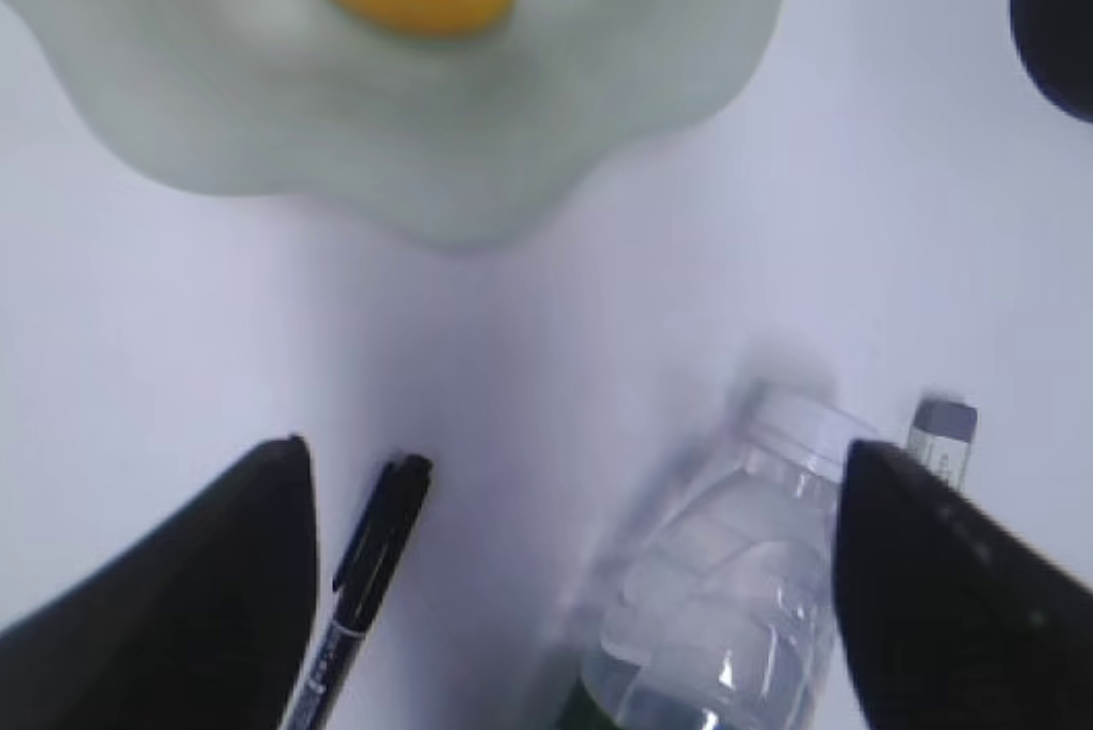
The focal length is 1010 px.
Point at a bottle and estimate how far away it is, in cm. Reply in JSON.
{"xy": [705, 664], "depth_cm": 25.3}
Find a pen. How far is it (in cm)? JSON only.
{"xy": [393, 509], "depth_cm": 27.7}
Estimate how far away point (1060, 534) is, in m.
0.322
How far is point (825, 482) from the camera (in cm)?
26.5
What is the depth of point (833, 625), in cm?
27.0
